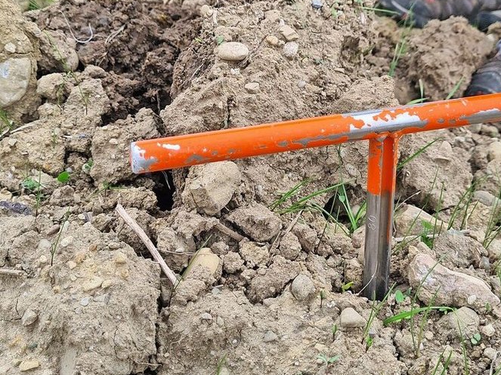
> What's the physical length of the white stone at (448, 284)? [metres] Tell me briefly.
Looks like 0.08 metres.
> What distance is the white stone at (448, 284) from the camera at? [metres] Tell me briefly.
Approximately 0.65 metres.
